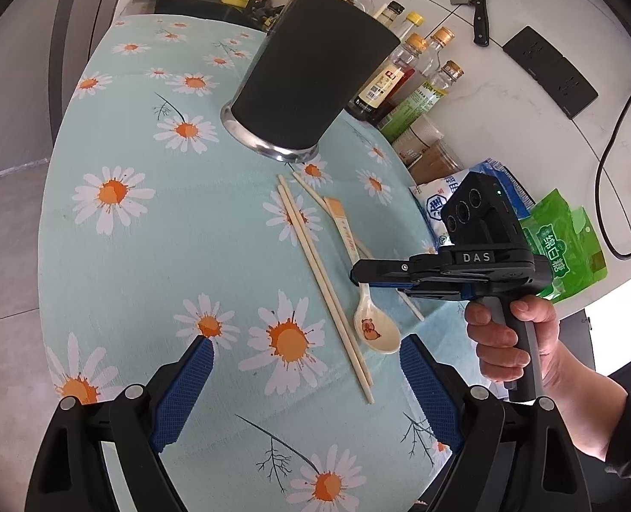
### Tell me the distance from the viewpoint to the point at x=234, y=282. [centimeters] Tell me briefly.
Looking through the camera, the point at x=234, y=282 is about 16.2cm away.

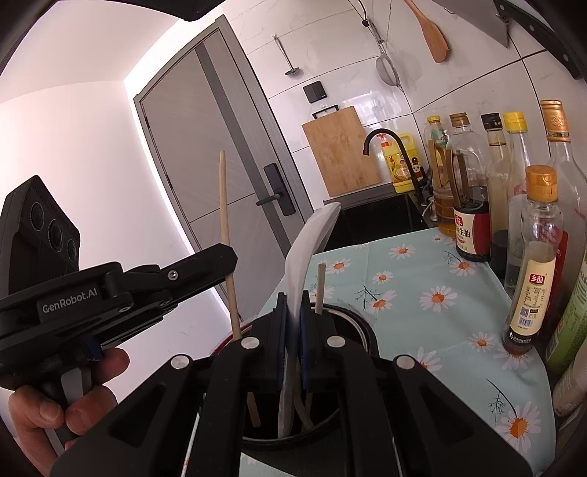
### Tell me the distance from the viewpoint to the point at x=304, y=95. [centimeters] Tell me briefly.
Looking through the camera, the point at x=304, y=95 is about 85.2cm away.

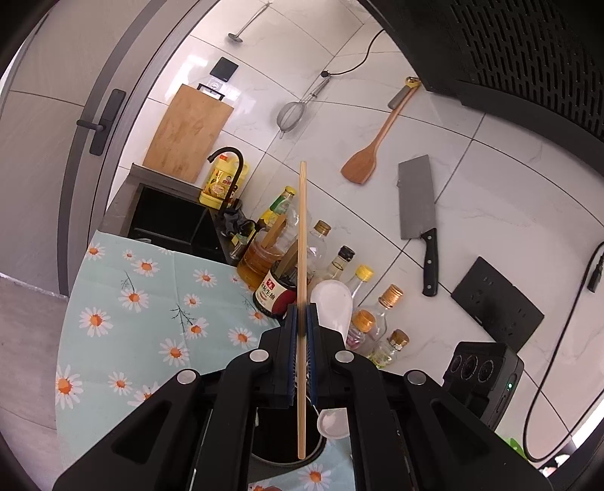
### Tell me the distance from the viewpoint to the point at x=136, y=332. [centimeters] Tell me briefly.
Looking through the camera, the point at x=136, y=332 is about 29.1cm away.

